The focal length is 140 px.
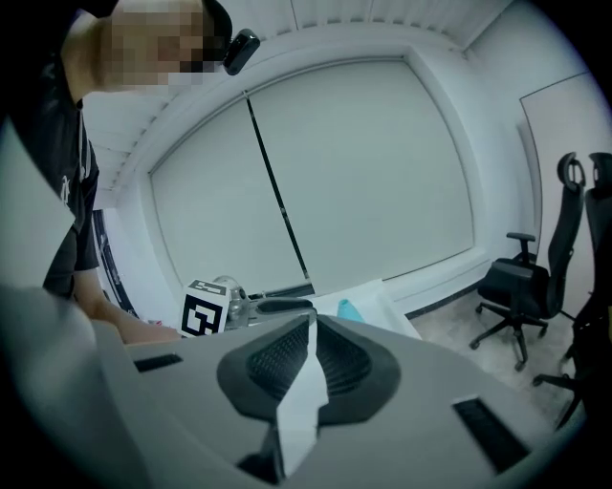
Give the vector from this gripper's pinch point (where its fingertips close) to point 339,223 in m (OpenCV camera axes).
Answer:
(0.270, -0.232, 1.093)

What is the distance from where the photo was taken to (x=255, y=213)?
4.265 feet

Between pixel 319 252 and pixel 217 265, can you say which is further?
pixel 217 265

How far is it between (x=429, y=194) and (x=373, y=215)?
1.877 ft

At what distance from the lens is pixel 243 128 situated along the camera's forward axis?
1.147 metres

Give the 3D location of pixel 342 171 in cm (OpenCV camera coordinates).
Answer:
(28.2, -60.6, 110.9)

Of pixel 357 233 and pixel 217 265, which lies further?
pixel 217 265

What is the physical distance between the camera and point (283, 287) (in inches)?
55.75

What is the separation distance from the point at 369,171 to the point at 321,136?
1.679 ft

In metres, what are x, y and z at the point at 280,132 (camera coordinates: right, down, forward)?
(-0.258, -1.023, 1.110)

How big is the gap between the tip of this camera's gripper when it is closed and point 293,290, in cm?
138.5

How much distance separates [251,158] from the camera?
1201 millimetres

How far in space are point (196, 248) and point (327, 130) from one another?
1909 millimetres

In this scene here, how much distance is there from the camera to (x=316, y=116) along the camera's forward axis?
1.035 metres

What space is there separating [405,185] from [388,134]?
0.479m

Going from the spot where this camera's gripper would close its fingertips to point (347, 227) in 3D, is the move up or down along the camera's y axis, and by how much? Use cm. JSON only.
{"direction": "up", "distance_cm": 19.2}

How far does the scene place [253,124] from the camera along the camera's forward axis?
3.698ft

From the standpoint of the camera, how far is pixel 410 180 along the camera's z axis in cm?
102.2

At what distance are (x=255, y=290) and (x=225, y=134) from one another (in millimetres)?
1732

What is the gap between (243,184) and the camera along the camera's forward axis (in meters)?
1.262

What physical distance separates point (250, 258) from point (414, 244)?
1.579m

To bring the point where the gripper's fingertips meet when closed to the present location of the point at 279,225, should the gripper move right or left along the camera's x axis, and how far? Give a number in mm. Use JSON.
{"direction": "left", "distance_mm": 260}

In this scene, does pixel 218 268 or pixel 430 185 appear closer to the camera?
pixel 430 185

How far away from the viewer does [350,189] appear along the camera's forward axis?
1129mm

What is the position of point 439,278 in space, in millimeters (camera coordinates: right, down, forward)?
(1125, 297, 975)
